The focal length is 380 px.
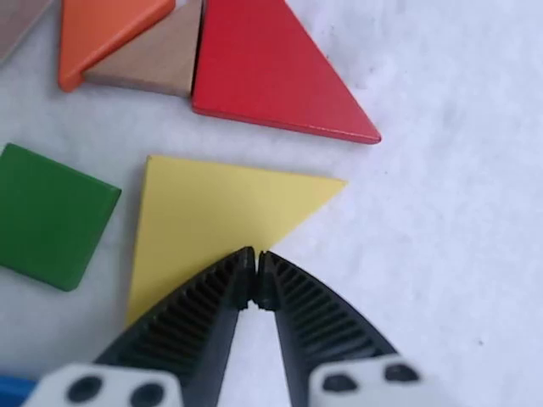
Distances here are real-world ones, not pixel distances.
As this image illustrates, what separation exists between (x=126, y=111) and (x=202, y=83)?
28 millimetres

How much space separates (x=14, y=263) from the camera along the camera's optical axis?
11.3 centimetres

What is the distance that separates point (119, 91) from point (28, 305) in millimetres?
75

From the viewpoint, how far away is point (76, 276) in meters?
0.116

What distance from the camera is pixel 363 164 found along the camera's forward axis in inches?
5.43

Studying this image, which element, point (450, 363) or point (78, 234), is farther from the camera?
point (450, 363)

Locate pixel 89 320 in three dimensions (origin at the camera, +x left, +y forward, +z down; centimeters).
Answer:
(6.1, 12.4, 3.8)

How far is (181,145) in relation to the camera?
5.13 inches

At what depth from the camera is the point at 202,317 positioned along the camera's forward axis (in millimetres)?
96

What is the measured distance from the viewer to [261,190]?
0.411 ft

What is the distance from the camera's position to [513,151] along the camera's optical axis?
146 millimetres

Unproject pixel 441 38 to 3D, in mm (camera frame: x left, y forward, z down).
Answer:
(-61, 144, -62)

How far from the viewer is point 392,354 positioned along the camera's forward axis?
83 millimetres

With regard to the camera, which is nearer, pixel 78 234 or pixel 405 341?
pixel 78 234

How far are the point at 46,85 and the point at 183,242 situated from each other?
69 millimetres

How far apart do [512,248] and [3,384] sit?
0.177 m

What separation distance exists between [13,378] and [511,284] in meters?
0.172

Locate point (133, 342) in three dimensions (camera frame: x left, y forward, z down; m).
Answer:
(0.033, 0.086, 0.031)

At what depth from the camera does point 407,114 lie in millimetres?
141

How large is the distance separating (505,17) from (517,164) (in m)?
0.058
